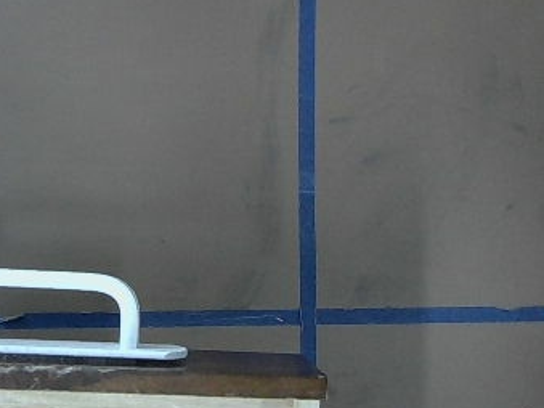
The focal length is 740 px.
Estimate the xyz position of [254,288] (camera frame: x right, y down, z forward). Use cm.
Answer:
(-1.1, 5.2, 46.0)

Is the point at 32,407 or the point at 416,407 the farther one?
the point at 416,407

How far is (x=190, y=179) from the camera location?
0.455 m

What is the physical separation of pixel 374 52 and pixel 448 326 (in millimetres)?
177

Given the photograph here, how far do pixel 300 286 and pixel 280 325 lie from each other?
0.027m

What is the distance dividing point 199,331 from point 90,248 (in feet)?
0.279

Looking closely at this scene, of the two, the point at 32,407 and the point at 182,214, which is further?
the point at 182,214

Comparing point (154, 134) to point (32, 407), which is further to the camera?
point (154, 134)

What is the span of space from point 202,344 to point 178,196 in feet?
0.306

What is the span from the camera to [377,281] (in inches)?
18.32

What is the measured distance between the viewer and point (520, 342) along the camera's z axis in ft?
1.554

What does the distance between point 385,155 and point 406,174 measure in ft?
0.058

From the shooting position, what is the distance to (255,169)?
18.00 inches

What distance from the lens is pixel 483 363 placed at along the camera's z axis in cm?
47.2

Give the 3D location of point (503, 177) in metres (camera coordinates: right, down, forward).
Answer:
(0.143, -0.016, 0.469)

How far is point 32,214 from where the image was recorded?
449 millimetres

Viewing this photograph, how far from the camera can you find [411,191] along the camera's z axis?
1.525ft

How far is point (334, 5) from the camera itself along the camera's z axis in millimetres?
457

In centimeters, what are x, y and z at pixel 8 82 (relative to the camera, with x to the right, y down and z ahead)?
(-15.9, -7.3, 44.4)

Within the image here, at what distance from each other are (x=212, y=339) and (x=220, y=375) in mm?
181

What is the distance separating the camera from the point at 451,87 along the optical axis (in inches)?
18.29
